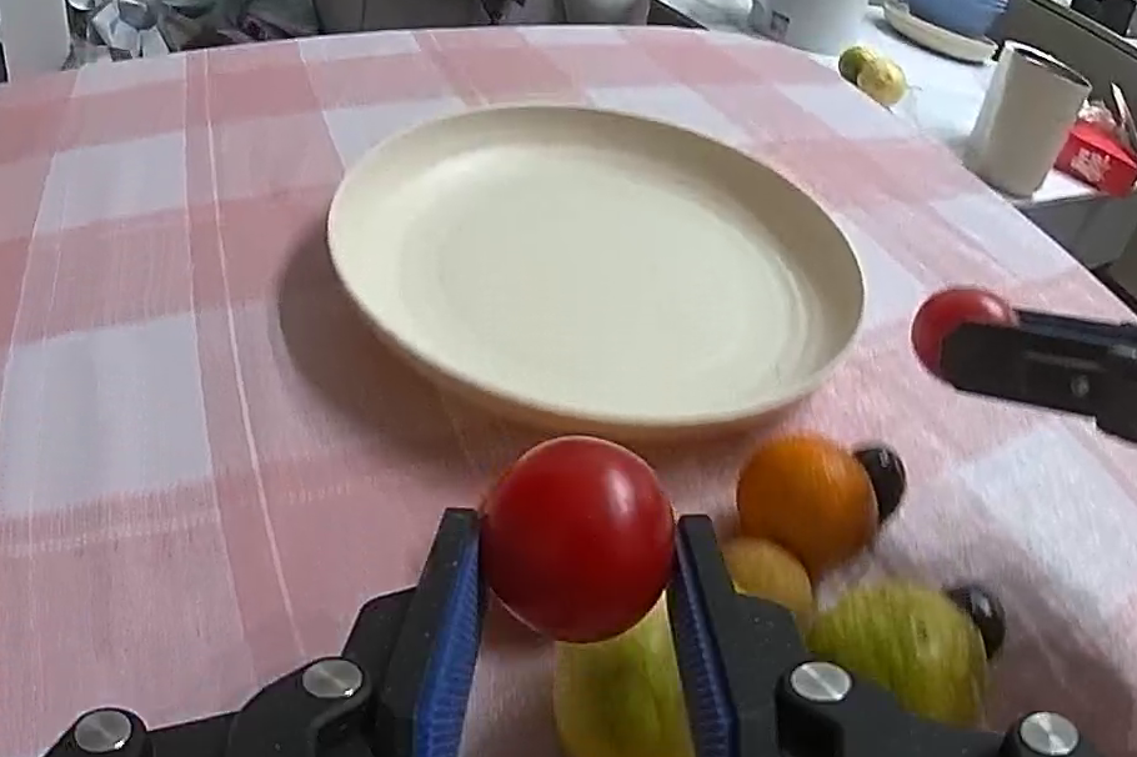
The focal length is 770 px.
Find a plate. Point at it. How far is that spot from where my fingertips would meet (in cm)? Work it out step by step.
Where the fingertips would meet: at (576, 539), depth ~ 13.1 cm
Plate: at (586, 270), depth ~ 33.3 cm
Forward = object depth - fingertip depth = 33.3 - 13.1 = 20.2 cm
Right of the fingertips ~ 0.4 cm
Down from the fingertips ~ -6.4 cm
Straight-line distance = sqrt(forward**2 + right**2 + down**2) = sqrt(20.2**2 + 0.4**2 + (-6.4)**2) = 21.2 cm
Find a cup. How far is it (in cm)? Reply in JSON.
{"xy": [1031, 106], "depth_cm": 70.0}
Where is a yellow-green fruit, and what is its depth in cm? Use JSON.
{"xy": [898, 636], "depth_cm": 15.5}
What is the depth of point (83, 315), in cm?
27.1
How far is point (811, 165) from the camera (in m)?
0.463
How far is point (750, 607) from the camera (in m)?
0.096
